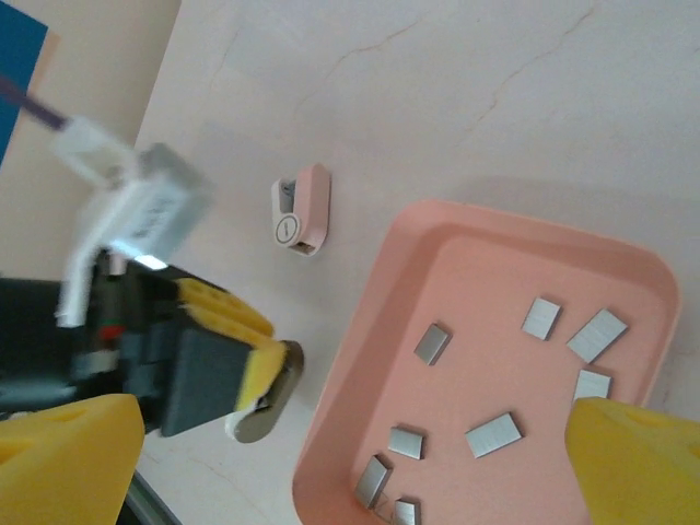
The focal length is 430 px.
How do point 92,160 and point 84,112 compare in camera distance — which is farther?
point 84,112

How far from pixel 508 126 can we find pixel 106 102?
0.667 m

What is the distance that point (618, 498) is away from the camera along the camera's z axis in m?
0.077

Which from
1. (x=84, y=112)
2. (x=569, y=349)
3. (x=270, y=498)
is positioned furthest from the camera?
(x=84, y=112)

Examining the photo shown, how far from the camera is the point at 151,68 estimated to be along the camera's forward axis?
72.2cm

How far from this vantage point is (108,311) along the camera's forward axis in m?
0.176

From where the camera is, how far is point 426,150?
28.1 centimetres

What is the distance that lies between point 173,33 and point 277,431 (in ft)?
2.023

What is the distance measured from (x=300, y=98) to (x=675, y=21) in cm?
27.2

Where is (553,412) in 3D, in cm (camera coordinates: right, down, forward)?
(9.4, 6.8, 19.4)

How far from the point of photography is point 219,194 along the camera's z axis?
437mm

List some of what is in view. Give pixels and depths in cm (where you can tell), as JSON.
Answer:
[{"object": "tray", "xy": [492, 317], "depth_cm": 22.3}, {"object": "stapler", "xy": [268, 399]}]

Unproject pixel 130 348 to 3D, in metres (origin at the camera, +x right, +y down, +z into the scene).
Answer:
(-0.085, 0.033, 0.167)

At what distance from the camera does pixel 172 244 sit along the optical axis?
17.3 centimetres

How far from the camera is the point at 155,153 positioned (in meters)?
0.161

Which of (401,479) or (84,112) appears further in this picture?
(84,112)

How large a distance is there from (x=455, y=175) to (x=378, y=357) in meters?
0.118

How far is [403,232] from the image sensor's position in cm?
23.1
